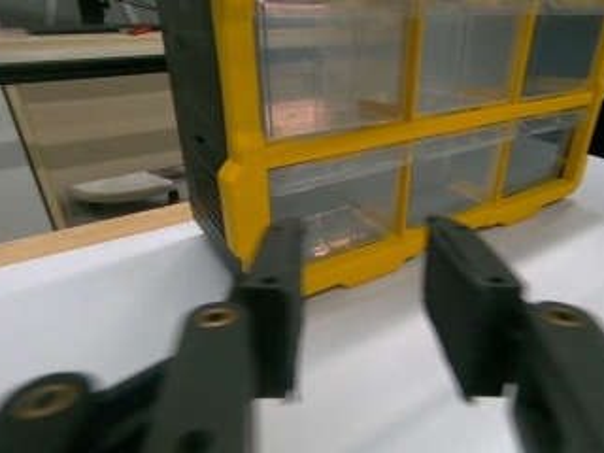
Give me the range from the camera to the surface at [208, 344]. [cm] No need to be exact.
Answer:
7 centimetres.
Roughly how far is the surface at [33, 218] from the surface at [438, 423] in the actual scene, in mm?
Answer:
1377 millimetres.
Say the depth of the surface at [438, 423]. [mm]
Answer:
214 millimetres.
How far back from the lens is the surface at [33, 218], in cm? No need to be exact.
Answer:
127 centimetres.
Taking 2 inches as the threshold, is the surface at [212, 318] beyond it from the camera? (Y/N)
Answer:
Y.
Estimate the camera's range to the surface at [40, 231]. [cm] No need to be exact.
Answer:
129 centimetres.
